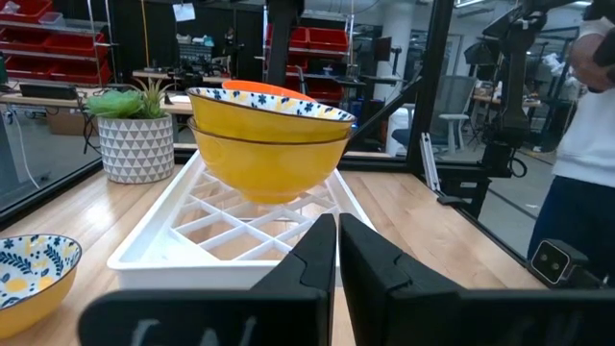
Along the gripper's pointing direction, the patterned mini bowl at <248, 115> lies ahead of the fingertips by 8 cm.
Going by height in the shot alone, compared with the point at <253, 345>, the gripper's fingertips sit higher.
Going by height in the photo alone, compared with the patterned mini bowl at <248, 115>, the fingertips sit lower.
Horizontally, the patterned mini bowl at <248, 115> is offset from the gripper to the left.
